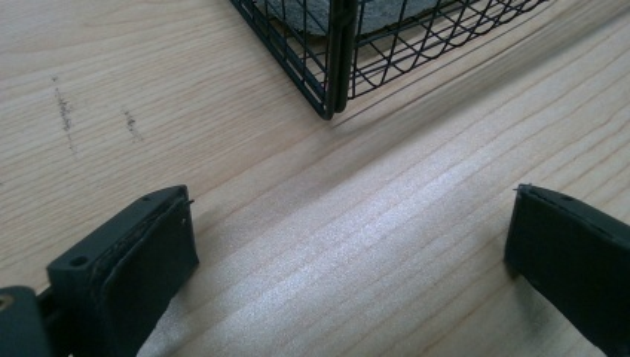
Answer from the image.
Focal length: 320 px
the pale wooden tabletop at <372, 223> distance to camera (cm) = 10.2
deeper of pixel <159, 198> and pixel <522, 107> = pixel <522, 107>
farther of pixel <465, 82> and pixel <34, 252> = pixel <465, 82>
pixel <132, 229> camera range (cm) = 6.3
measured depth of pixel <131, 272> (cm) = 6.1
